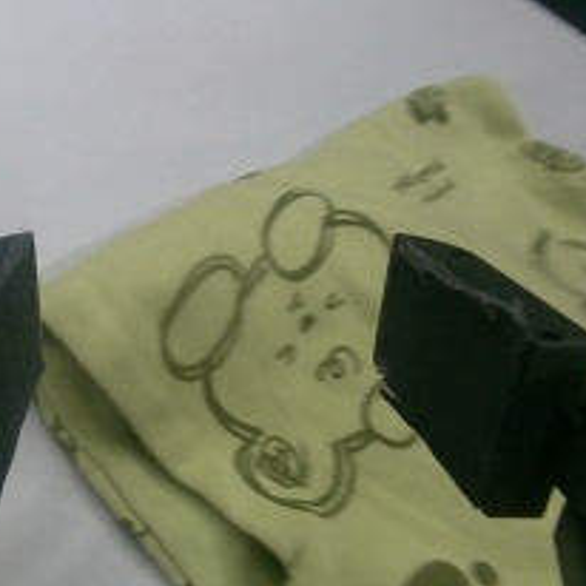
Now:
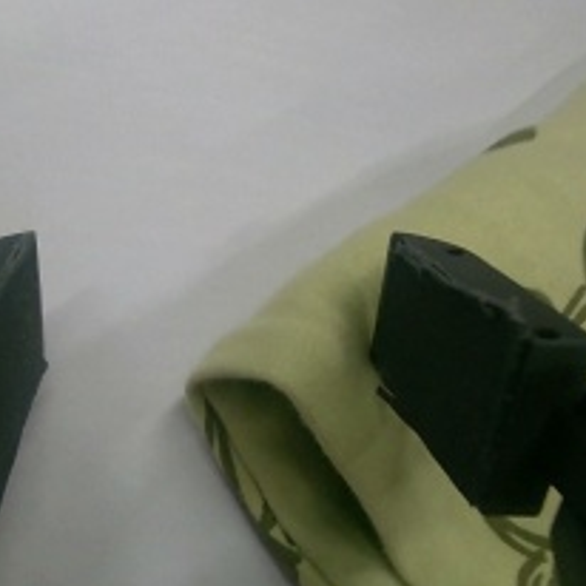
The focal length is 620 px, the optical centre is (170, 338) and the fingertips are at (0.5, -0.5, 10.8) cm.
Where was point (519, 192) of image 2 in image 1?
[223, 204]
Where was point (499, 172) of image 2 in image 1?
[221, 194]
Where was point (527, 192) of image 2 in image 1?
[228, 204]
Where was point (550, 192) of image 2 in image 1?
[241, 202]
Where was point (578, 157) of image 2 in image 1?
[276, 185]
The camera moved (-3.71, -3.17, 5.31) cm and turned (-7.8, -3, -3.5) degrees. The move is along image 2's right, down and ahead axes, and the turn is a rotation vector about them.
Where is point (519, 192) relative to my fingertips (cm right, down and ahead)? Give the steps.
Same point in image 1: (223, 204)
Lens distortion: small
Corrected for the turn = (223, 204) rotated by (7.8, 3, 3.5) degrees = (270, 116)
Shift in x = 270 - 519 = -249 px
Pixels from centre = 270 - 170 = 100 px
Depth = (focal length * move right - pixels from centre * move ahead) / shift = (620 * (-3.71) - 100 * 5.31) / (-249) = (-2300.2 - 531) / (-249) = -2831.2 / (-249) = 11.4 cm
Right of the camera = (x - centre x) * depth / focal length = (519 - 170) * 11.4 / 620 = 6.4 cm
Down from the camera = (y - centre y) * depth / focal length = (192 - 338) * 11.4 / 620 = -2.7 cm
Offset = (right, down, depth) - fingertips = (6.4, -2.7, 11.4) - (0.5, -0.5, 10.8) = (5.9, -2.2, 0.6) cm
Between the fingers? no
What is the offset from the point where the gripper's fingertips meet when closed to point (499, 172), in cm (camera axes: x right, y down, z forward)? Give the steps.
Same point in image 1: (221, 194)
Lens distortion: small
Corrected for the turn = (221, 194) rotated by (7.8, 3, 3.5) degrees = (269, 105)
Shift in x = 269 - 499 = -230 px
Pixels from centre = 269 - 170 = 99 px
Depth = (focal length * move right - pixels from centre * move ahead) / shift = (620 * (-3.71) - 99 * 5.31) / (-230) = (-2300.2 - 525.69) / (-230) = -2825.89 / (-230) = 12.3 cm
Right of the camera = (x - centre x) * depth / focal length = (499 - 170) * 12.3 / 620 = 6.5 cm
Down from the camera = (y - centre y) * depth / focal length = (172 - 338) * 12.3 / 620 = -3.3 cm
Offset = (right, down, depth) - fingertips = (6.5, -3.3, 12.3) - (0.5, -0.5, 10.8) = (6.0, -2.8, 1.5) cm
Between the fingers? no
